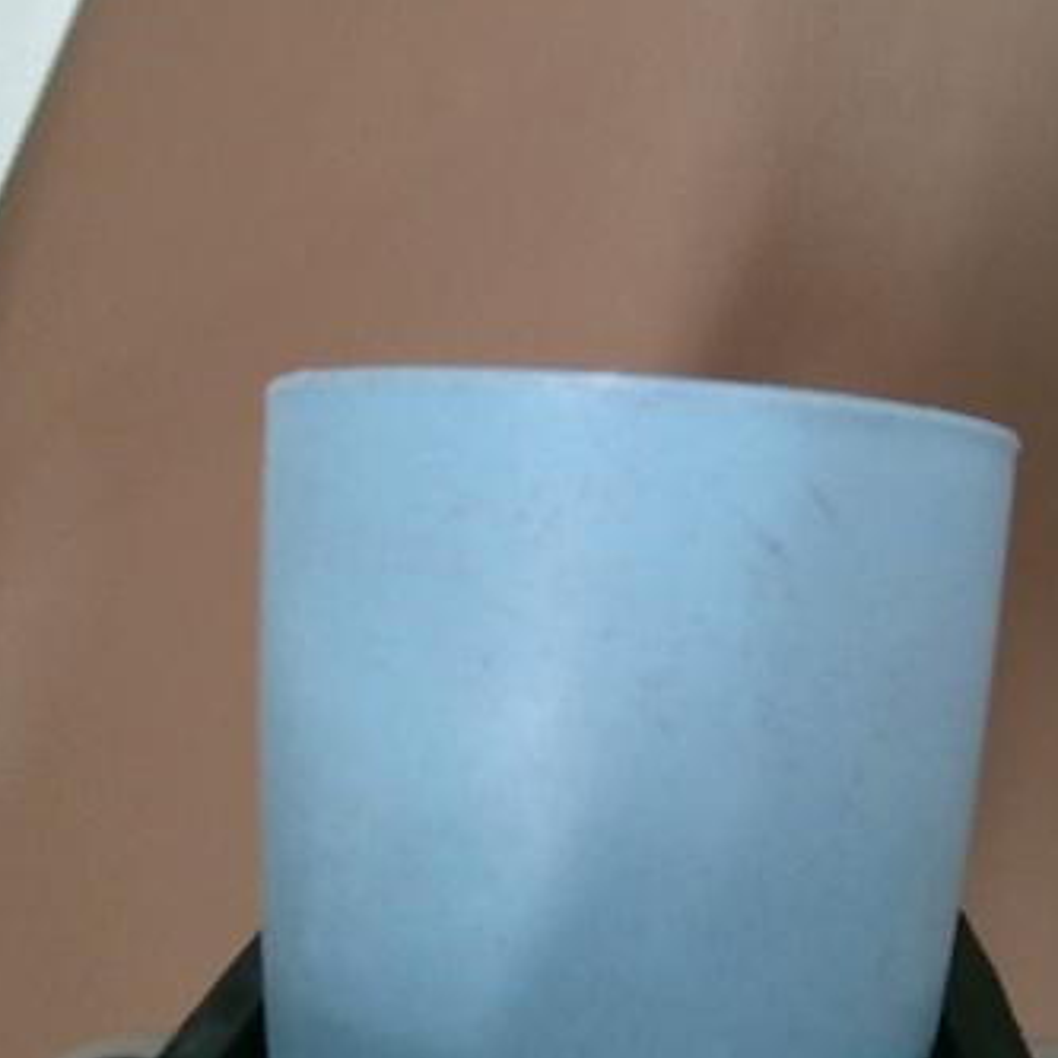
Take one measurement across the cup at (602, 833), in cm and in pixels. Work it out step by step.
True size ≈ 6.6 cm
Edge pixels: (264, 823), (963, 845)
Apparent size = √((963 - 264)² + (845 - 823)²) = 699 px
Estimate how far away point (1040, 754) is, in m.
0.451
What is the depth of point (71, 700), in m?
0.507
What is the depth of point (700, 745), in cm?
9.8
